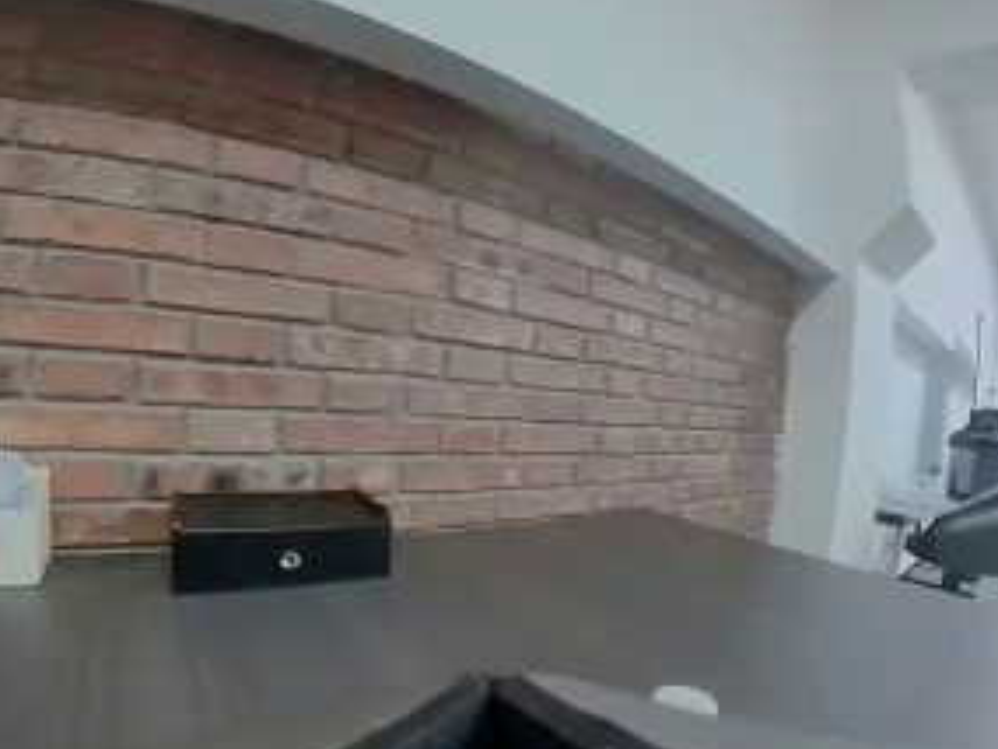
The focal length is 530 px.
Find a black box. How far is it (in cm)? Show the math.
Location: (278, 544)
Edge pixels: (173, 542), (390, 542)
Size in pixels = 390 - 173 = 217 px
Actual size ≈ 24.2 cm
Distance from the camera = focal length × actual size / size in pixels = 530 × 24.2 / 217 = 59.1 cm
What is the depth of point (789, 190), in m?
1.157
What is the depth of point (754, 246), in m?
1.340
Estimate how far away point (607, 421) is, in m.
1.048
